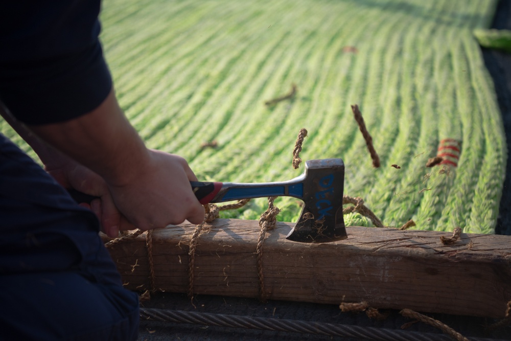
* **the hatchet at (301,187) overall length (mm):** 370
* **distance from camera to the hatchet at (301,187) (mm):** 983
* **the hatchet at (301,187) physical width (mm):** 109
